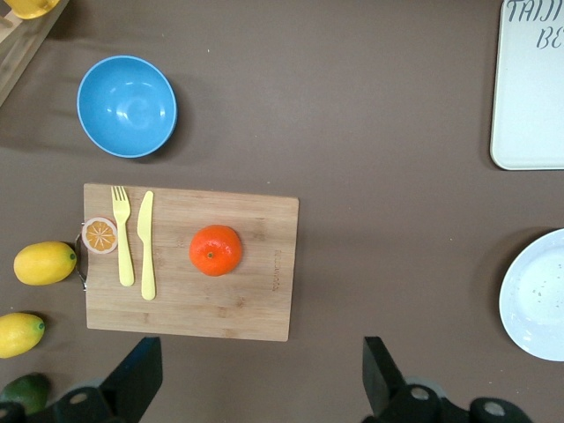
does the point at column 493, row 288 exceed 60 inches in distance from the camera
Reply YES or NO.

NO

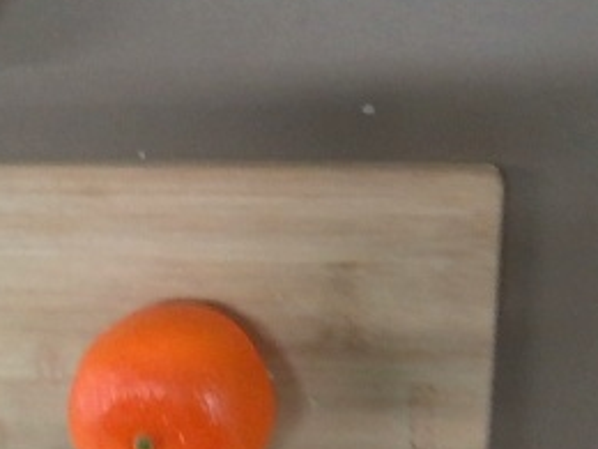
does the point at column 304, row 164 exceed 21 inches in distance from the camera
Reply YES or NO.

NO

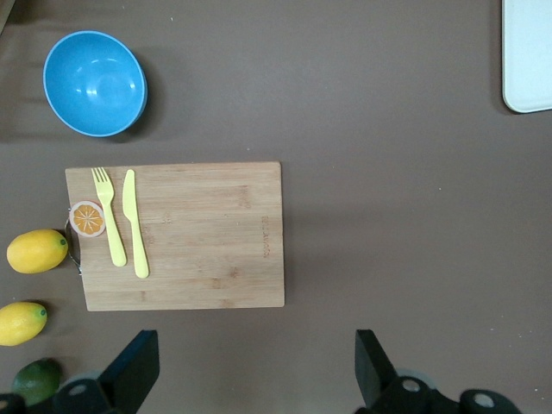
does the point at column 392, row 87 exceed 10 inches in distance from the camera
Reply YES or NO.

YES

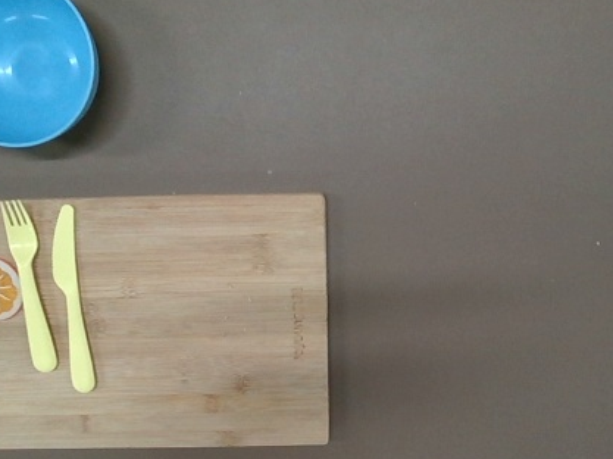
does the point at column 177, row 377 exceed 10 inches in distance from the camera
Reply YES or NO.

YES

